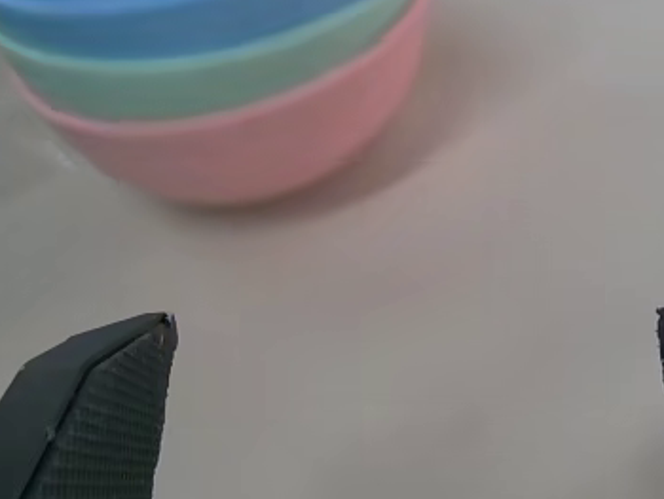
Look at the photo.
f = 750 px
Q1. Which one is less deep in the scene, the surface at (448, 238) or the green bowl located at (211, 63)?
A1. The green bowl located at (211, 63)

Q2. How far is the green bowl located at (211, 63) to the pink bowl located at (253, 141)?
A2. 3 cm

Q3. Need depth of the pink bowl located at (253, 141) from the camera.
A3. 22 cm

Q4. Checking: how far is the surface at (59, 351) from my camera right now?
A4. 8 cm

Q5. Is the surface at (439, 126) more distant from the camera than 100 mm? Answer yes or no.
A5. Yes

